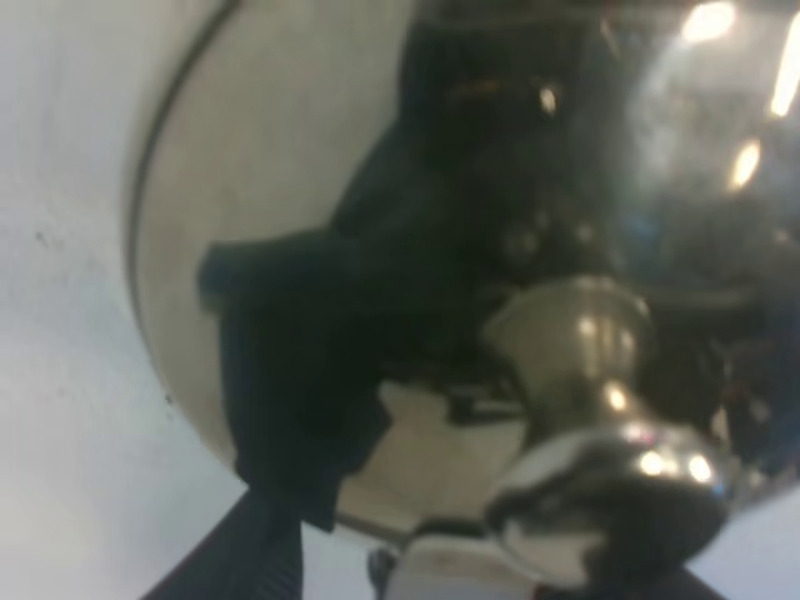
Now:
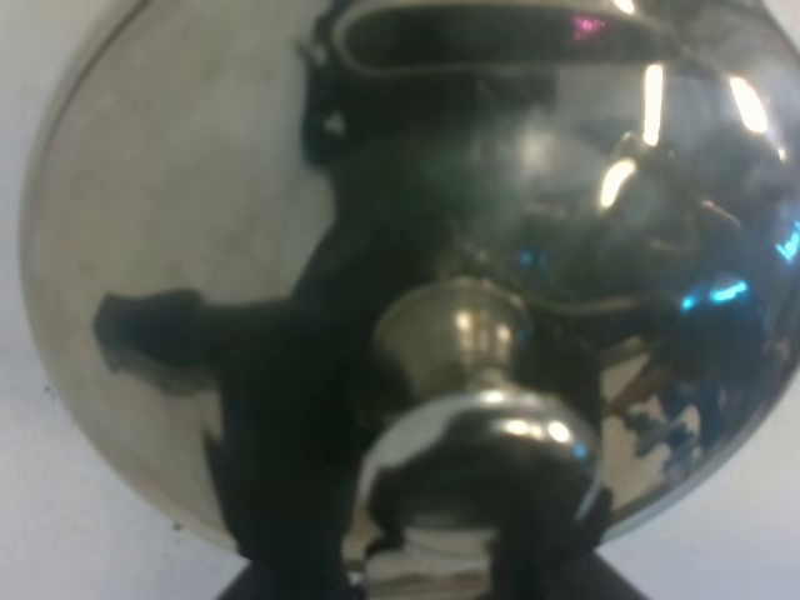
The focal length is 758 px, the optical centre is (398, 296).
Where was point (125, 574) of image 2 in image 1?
[107, 450]
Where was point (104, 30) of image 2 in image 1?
out of view
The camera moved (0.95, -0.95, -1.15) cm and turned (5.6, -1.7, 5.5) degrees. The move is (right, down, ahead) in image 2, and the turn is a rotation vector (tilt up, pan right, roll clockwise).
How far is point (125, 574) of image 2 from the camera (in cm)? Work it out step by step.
Same point in image 1: (107, 450)
Lens distortion: small
With the camera's turn undone = (107, 450) rotated by (-5.6, 1.7, -5.5) degrees = (145, 554)
Shift in x = 145 - 125 = 20 px
Pixels from centre = 145 - 398 = -253 px
Depth = (focal length · move right - pixels from centre · move ahead) / shift = (758 · 0.95 - (-253) · (-1.15)) / 20 = (720.1 - 290.95) / 20 = 429.15 / 20 = 21.5 cm
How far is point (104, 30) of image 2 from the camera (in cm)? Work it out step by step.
Same point in image 1: out of view, so can't triangulate
Estimated depth ≈ 15.8 cm
